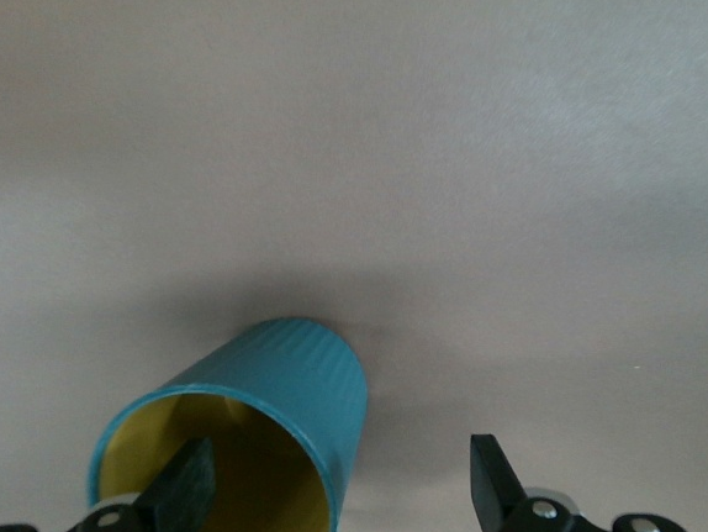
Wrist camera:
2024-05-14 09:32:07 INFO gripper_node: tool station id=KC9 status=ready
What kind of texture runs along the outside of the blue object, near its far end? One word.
ridged

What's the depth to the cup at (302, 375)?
167 mm

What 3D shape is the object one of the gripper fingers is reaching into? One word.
cylinder

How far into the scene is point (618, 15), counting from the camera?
197 mm

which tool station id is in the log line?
KC9

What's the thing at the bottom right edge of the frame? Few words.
a black gripper finger

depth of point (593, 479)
224 mm

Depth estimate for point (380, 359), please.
231 mm

